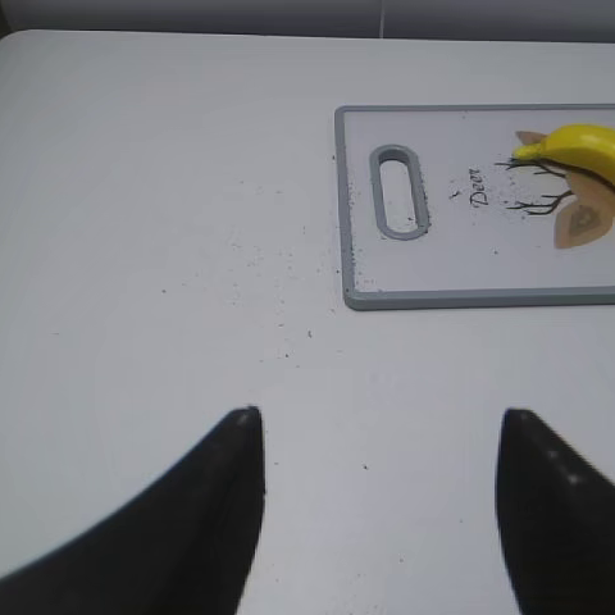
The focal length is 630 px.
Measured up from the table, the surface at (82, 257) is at 0.000 m.
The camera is 0.340 m above the table.
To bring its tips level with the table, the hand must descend 0.227 m.
